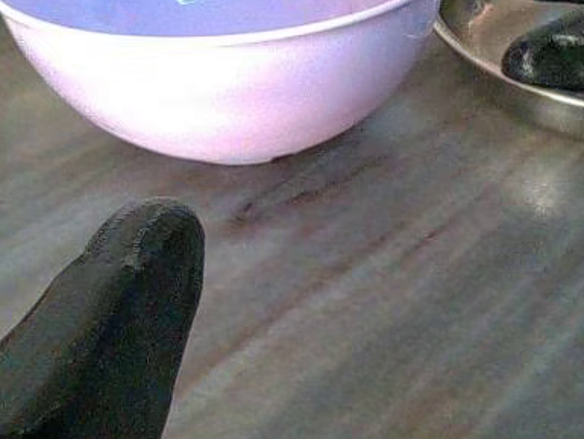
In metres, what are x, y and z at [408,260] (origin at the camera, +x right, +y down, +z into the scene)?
(0.033, 0.012, 0.171)

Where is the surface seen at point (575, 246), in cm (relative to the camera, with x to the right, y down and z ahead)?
(8.2, 0.8, 17.0)

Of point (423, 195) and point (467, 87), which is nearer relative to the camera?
point (423, 195)

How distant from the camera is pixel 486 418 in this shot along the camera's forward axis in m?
0.134

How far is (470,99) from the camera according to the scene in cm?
22.8

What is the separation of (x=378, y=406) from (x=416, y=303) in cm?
3.2

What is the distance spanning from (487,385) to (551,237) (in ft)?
0.183

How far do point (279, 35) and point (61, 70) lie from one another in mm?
63

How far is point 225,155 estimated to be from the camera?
18.9 centimetres

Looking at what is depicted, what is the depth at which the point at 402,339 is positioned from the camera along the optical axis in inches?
5.98

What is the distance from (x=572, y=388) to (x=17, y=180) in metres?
0.179

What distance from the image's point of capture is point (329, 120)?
0.590 ft

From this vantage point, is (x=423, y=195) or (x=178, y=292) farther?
(x=423, y=195)

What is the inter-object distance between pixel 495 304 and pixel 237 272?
0.070 m

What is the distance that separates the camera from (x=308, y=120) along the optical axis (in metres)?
0.175

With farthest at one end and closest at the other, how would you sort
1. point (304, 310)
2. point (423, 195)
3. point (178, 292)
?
1. point (423, 195)
2. point (304, 310)
3. point (178, 292)

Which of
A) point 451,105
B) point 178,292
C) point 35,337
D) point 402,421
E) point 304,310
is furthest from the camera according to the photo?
point 451,105

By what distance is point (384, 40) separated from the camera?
15.8 centimetres

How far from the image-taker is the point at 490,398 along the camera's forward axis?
5.43 inches

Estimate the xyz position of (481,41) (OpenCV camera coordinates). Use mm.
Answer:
(81, -76, 253)

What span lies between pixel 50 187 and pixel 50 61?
5.2cm

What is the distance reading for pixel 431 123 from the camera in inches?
8.63

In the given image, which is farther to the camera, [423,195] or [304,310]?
[423,195]
